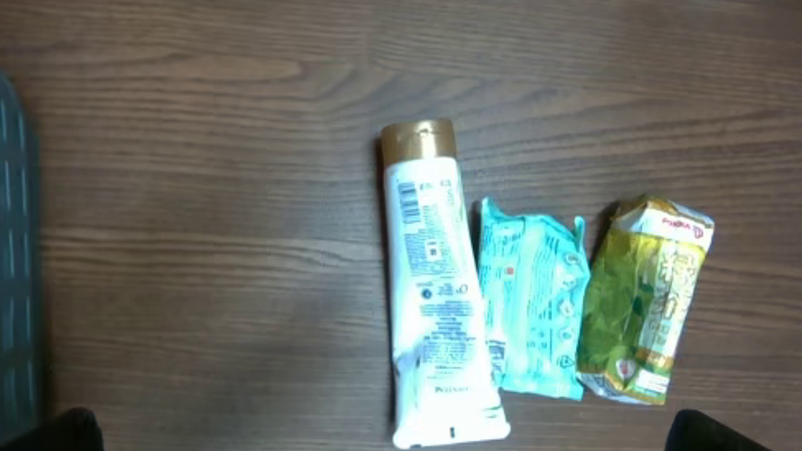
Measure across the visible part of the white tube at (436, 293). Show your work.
True span ≈ 20.9 cm
Endpoints: (418, 122), (452, 441)
Apparent span = √((452 - 418)² + (441 - 122)²) = 321 px
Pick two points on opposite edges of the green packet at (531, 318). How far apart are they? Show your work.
True span ≈ 12.0 cm
Endpoints: (528, 392), (536, 216)
Apparent span = √((536 - 528)² + (392 - 216)²) = 176 px
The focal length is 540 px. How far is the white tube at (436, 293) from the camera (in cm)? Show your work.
Depth = focal length · true span / apparent span = 540 · 20.9 / 321 = 35.2 cm
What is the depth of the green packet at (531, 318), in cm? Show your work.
Depth = focal length · true span / apparent span = 540 · 12.0 / 176 = 36.8 cm
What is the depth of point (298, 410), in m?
0.365
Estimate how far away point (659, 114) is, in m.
0.405
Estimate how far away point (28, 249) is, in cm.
30.4
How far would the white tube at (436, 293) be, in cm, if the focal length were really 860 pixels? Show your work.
Depth = focal length · true span / apparent span = 860 · 20.9 / 321 = 56.0 cm
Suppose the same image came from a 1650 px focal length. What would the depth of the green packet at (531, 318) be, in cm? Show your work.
Depth = focal length · true span / apparent span = 1650 · 12.0 / 176 = 112.5 cm
